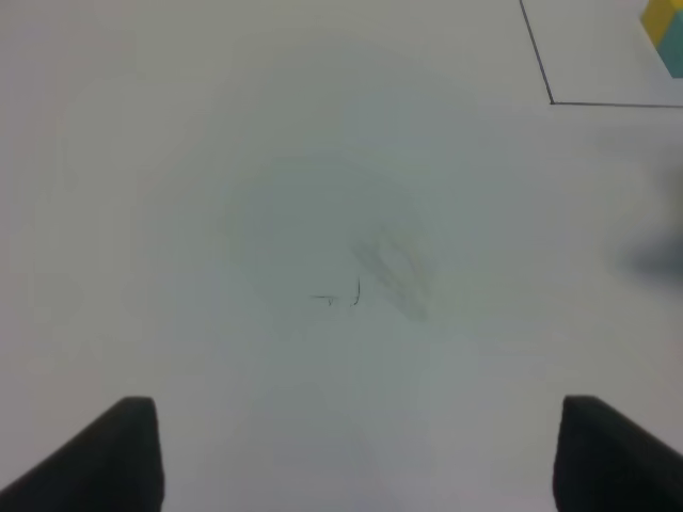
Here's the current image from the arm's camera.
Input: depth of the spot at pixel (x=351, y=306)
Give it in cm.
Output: 39.5 centimetres
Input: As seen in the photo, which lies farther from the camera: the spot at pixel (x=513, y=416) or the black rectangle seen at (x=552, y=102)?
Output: The black rectangle seen at (x=552, y=102)
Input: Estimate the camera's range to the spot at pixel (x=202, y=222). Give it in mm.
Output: 425 millimetres
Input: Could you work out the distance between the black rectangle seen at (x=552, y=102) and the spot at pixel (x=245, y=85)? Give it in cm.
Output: 23.5 centimetres
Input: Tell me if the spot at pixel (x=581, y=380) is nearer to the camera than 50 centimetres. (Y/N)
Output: Y
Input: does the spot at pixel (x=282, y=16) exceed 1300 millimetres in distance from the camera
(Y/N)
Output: N
